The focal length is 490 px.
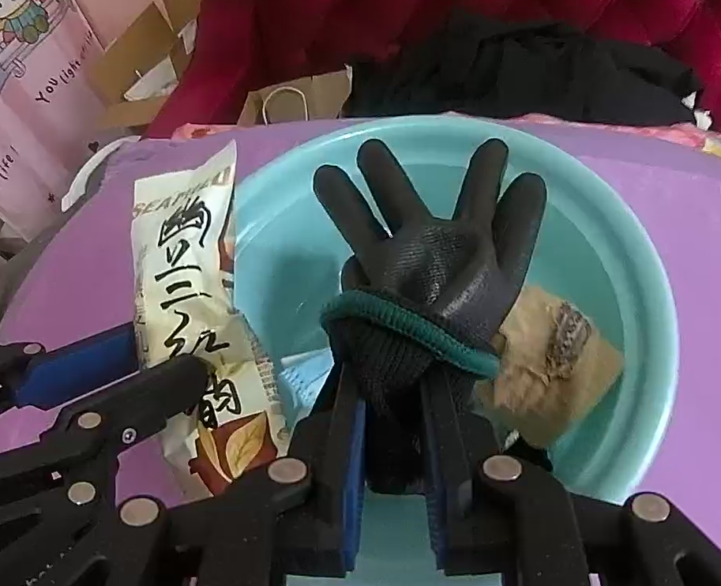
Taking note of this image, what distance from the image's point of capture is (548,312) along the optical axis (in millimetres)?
222

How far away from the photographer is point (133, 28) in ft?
3.41

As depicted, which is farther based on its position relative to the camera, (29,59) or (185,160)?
(29,59)

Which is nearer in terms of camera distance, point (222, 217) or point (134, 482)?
point (222, 217)

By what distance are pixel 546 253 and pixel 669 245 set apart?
0.375ft

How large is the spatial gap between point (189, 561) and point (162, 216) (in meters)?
0.14

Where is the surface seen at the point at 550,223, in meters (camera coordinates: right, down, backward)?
(0.111, -0.040, -0.267)

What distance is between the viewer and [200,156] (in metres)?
0.46

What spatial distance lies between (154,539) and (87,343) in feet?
0.35

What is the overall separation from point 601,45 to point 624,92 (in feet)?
0.33

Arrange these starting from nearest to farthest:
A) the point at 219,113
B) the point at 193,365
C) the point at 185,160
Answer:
the point at 193,365, the point at 185,160, the point at 219,113

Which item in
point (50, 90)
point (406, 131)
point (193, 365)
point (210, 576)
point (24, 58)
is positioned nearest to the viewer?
point (210, 576)

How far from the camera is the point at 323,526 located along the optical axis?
7.7 centimetres

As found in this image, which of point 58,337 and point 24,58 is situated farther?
point 24,58

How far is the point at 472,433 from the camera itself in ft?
0.31

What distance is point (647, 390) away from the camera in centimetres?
18.3

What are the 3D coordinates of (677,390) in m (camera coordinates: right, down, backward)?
(0.197, 0.066, -0.254)

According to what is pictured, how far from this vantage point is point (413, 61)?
29.41 inches

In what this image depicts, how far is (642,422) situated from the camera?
17.6 cm

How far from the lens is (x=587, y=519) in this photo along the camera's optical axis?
73mm

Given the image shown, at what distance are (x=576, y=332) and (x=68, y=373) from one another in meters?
0.21

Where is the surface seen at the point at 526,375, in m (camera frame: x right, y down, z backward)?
(0.077, 0.040, -0.216)

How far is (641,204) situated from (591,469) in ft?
0.75
